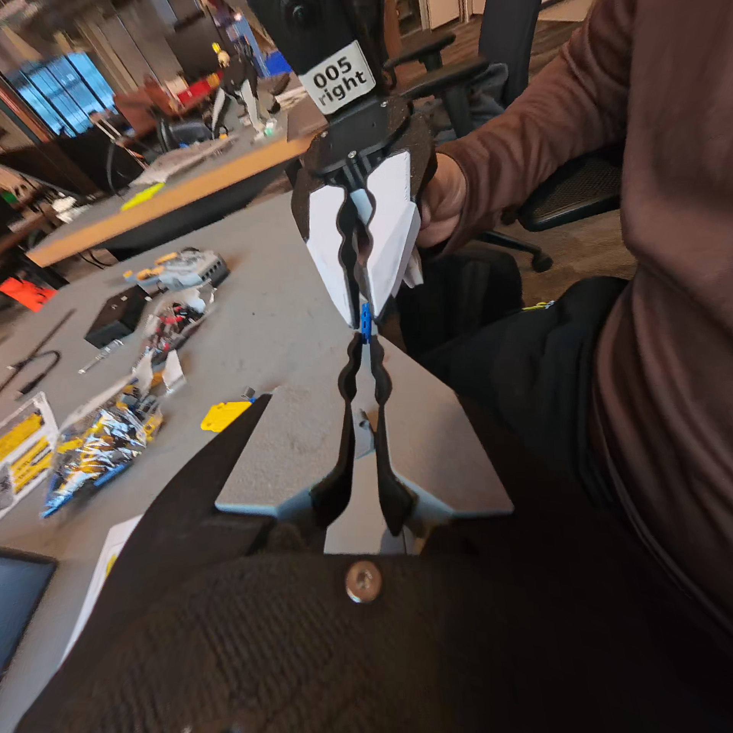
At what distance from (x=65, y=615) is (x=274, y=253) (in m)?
0.411

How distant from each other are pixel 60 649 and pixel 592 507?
355 mm

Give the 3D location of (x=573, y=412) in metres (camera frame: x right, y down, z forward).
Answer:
(0.174, 0.039, 0.258)

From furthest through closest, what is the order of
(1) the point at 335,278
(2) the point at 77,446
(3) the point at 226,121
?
(3) the point at 226,121 > (2) the point at 77,446 > (1) the point at 335,278

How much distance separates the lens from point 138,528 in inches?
2.39

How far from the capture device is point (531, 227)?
30.6 centimetres

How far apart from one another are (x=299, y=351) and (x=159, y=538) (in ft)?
0.761

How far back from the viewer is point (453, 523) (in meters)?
0.062

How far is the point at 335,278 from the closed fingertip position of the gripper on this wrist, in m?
0.035

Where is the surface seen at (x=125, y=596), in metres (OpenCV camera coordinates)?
(-0.040, 0.038, 0.051)

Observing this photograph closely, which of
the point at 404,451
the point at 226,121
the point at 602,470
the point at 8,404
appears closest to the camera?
the point at 404,451

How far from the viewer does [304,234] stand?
180mm

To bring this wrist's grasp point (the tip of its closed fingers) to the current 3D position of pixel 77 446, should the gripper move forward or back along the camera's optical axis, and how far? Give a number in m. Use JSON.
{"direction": "forward", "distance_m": 0.109}

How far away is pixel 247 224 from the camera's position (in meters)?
0.566

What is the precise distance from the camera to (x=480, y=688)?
0.040m

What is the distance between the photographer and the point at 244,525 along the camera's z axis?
61 millimetres

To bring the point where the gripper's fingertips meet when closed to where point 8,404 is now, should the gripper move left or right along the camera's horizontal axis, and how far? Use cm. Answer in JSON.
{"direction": "left", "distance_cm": 48.9}

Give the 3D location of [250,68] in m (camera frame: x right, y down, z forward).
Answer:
(-0.248, -0.636, 0.656)

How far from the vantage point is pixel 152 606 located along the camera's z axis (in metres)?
0.050

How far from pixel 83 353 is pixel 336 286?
49.1cm

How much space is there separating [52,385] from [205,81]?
223.52 inches

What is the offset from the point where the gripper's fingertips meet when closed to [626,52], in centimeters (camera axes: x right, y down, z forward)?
(19.9, -22.4, 8.3)

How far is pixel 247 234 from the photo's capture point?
537 millimetres

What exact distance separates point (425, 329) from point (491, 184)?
53.5cm

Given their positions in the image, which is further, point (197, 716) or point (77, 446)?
point (77, 446)

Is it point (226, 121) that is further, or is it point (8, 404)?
point (226, 121)

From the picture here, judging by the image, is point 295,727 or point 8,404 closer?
point 295,727
